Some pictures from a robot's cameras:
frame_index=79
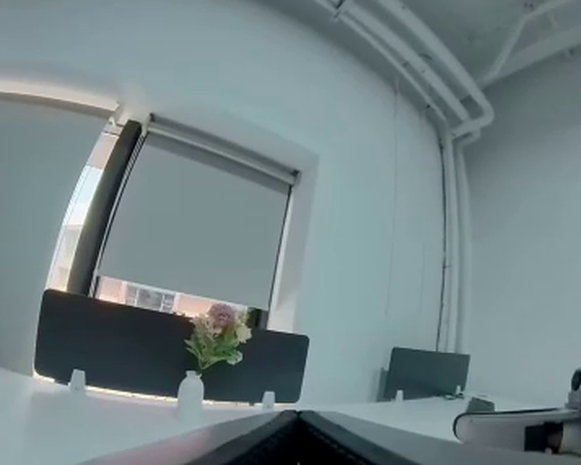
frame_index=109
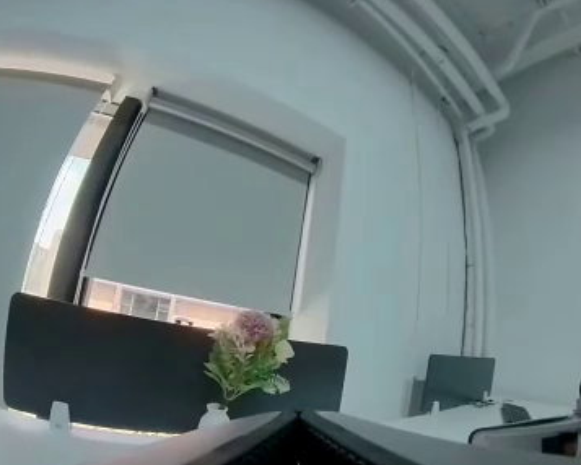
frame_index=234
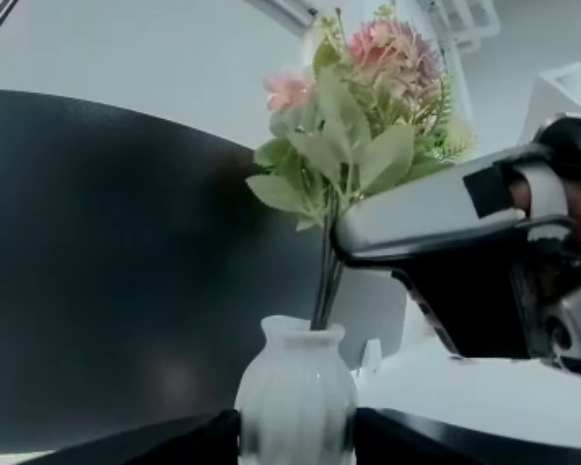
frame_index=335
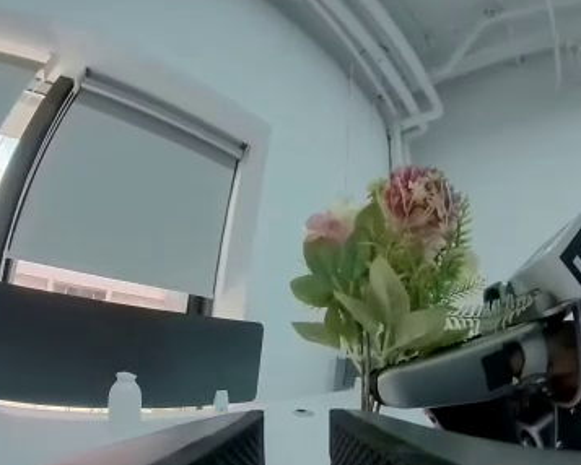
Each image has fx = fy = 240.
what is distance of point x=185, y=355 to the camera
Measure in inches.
19.8
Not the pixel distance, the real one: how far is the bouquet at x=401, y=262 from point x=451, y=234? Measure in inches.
1.7
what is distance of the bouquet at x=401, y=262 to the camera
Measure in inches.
5.4
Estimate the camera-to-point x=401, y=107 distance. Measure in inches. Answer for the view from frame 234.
4.7
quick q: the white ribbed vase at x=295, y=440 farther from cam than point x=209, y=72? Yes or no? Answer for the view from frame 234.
no
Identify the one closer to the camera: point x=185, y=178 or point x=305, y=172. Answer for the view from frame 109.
point x=185, y=178
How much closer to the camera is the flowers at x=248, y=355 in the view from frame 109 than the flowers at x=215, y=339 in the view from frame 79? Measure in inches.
5.8
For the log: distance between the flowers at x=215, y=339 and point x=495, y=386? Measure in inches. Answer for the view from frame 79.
64.3
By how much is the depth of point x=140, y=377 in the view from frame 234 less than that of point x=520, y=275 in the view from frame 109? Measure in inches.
41.4
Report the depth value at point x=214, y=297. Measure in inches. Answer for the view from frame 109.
29.1
